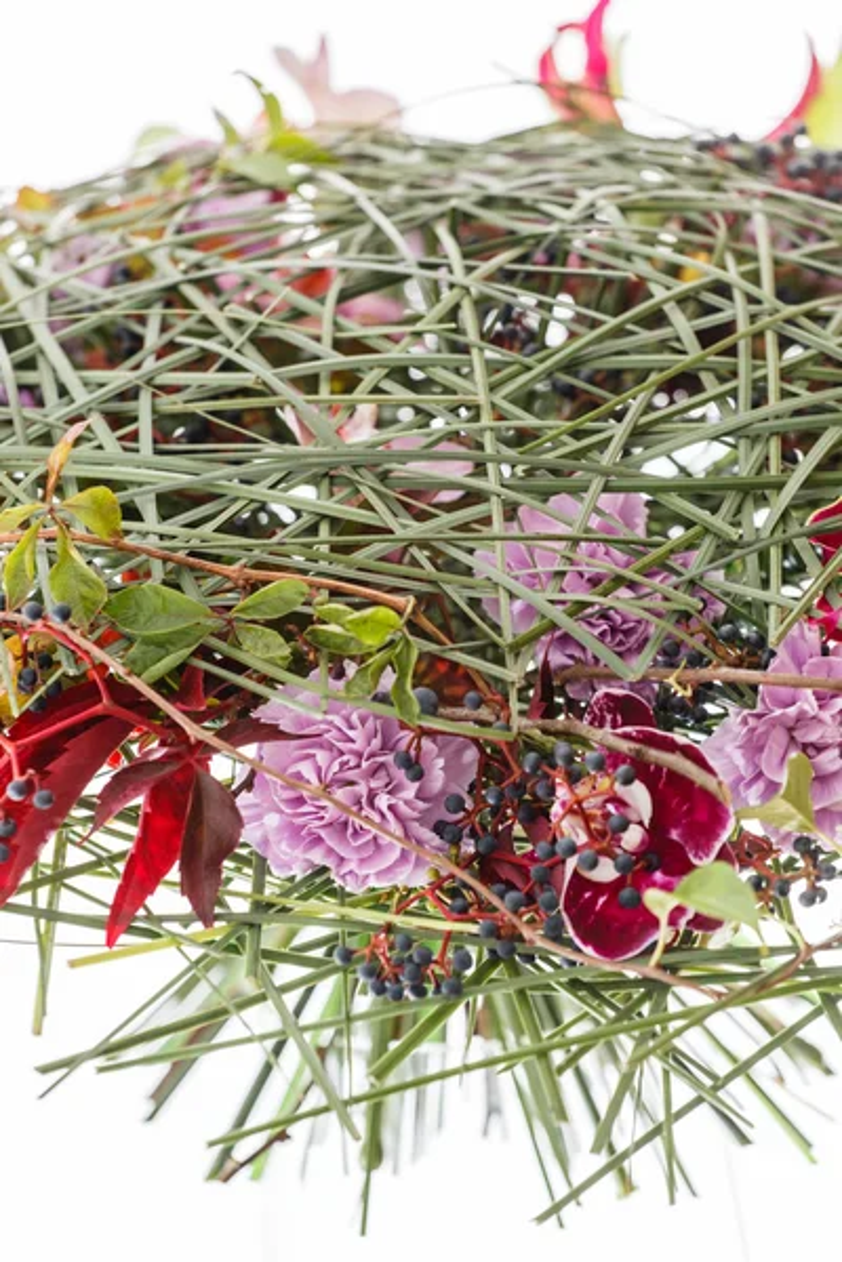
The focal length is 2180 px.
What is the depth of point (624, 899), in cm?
58.6
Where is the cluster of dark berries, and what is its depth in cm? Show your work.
Pixel: (407, 968)
Edge pixels: (333, 958), (468, 972)
Span in the image = √((468 - 333)² + (972 - 958)²) = 136 px
Real span ≈ 3.9 cm
Distance from the camera = focal length · real span / span in the image = 2180 · 3.9 / 136 = 62.5 cm
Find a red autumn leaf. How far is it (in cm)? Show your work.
Pixel: (152, 846)
Edge pixels: (110, 945), (188, 764)
Span in the image = √((188 - 110)² + (945 - 764)²) = 197 px
Real span ≈ 5.7 cm
Distance from the camera = focal length · real span / span in the image = 2180 · 5.7 / 197 = 63.1 cm
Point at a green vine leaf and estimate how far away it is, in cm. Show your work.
Pixel: (156, 611)
Edge pixels: (106, 606), (215, 619)
Span in the image = √((215 - 106)² + (619 - 606)²) = 110 px
Real span ≈ 3.0 cm
Distance from the camera = focal length · real span / span in the image = 2180 · 3.0 / 110 = 59.5 cm
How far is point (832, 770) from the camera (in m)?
0.62
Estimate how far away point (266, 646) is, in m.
0.60
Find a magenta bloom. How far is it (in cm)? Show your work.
Pixel: (645, 840)
Edge pixels: (615, 958), (651, 711)
Span in the image = √((651 - 615)² + (958 - 711)²) = 250 px
Real span ≈ 6.9 cm
Distance from the camera = focal length · real span / span in the image = 2180 · 6.9 / 250 = 60.2 cm
